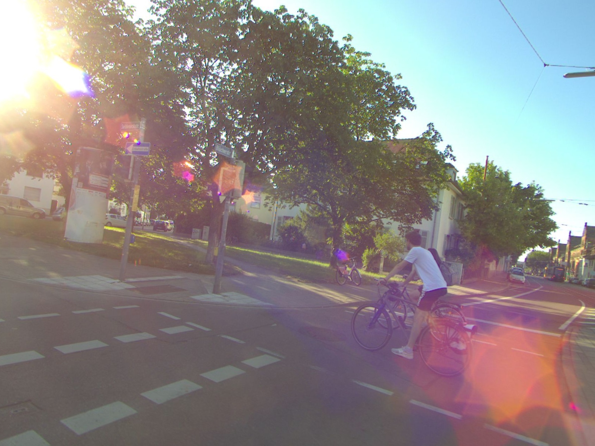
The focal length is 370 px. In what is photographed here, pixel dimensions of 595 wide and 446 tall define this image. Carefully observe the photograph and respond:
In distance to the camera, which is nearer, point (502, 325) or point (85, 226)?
point (502, 325)

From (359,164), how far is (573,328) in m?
8.07

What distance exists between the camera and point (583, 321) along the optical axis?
45.5 ft

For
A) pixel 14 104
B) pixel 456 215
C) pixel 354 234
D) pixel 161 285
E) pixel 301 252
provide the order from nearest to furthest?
pixel 161 285, pixel 14 104, pixel 354 234, pixel 301 252, pixel 456 215

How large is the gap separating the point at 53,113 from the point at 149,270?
8.96 metres

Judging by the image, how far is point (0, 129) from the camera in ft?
49.6

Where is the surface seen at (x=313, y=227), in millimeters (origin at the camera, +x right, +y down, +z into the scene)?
(1532, 425, 35654)

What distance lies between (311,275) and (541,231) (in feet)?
117

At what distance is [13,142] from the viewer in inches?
594

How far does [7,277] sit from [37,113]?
1108 cm

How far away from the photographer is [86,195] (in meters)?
13.7

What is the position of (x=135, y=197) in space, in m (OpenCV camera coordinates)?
(-13.56, -2.04, 30.02)

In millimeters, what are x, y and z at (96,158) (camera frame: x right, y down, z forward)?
(-7754, -2394, 13799)

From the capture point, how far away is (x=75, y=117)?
630 inches

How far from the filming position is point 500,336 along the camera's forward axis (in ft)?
28.9

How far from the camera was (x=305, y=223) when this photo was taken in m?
33.5

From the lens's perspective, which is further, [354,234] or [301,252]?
[301,252]

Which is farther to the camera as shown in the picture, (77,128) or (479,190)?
(479,190)

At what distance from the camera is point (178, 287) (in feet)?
29.3

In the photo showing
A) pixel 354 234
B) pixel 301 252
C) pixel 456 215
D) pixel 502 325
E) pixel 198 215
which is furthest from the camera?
pixel 198 215

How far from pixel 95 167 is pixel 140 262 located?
15.8 feet

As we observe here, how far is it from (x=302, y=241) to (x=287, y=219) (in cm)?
684

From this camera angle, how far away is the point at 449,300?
506cm
